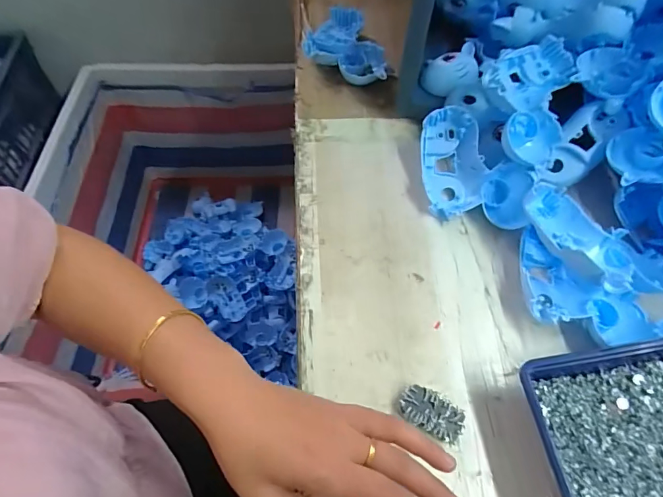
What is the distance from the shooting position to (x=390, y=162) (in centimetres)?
50.2

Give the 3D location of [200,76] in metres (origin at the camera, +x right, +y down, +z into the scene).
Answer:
(-0.335, -0.440, 1.062)

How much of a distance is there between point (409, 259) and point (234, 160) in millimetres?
987

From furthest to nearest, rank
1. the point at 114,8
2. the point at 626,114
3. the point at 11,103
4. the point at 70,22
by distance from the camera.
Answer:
the point at 11,103, the point at 70,22, the point at 114,8, the point at 626,114

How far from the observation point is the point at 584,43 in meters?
0.46

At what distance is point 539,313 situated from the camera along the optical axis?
37.4 cm

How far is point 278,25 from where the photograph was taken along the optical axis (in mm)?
858

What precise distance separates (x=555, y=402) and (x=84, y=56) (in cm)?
133.5

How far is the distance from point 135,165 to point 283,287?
0.70 meters

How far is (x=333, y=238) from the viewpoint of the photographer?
44.2 centimetres

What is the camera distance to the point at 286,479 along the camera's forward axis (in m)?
0.23

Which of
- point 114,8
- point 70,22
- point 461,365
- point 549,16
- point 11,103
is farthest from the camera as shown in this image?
point 11,103

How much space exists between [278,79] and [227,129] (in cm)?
21.6

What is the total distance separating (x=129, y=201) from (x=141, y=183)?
0.240 feet

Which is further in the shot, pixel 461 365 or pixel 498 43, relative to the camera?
pixel 498 43

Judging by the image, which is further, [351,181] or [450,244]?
[351,181]

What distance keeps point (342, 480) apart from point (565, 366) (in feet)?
0.69

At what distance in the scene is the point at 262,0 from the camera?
764 millimetres

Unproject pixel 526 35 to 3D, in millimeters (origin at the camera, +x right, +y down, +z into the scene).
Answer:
(237, -257, 493)

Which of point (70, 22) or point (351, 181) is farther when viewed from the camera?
point (70, 22)

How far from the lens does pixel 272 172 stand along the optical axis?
1351 mm

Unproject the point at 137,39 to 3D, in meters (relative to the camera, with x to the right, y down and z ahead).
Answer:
(-0.472, -0.507, 1.013)

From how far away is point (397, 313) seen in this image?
0.40 metres
